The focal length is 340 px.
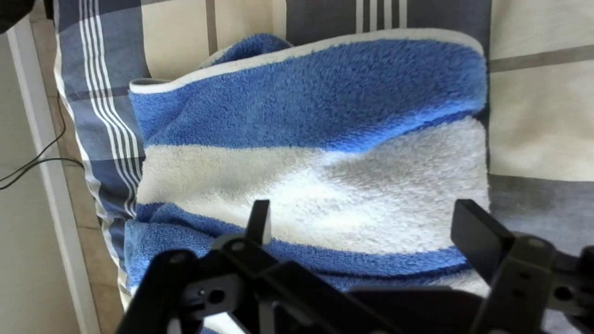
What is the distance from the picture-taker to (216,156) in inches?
11.00

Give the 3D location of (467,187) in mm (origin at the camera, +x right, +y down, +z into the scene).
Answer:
(94, 10, 191)

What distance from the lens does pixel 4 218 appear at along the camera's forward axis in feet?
4.47

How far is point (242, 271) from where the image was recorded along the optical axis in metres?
0.10

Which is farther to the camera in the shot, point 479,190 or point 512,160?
point 512,160

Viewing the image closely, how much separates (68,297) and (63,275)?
0.12 m

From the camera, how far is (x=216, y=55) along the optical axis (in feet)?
0.93

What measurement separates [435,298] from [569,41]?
0.662 ft

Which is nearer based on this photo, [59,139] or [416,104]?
[416,104]

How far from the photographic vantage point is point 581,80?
0.21m

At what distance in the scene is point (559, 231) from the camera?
0.773 ft

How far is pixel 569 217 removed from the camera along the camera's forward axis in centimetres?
23.1

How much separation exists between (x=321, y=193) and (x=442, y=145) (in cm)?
7.1

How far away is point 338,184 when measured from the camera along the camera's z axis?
0.637ft

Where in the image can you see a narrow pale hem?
(408, 33)

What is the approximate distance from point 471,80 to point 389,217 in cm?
8.4

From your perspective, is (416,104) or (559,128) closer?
(416,104)

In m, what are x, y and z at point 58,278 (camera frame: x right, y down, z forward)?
(-1.111, 0.506, 1.574)
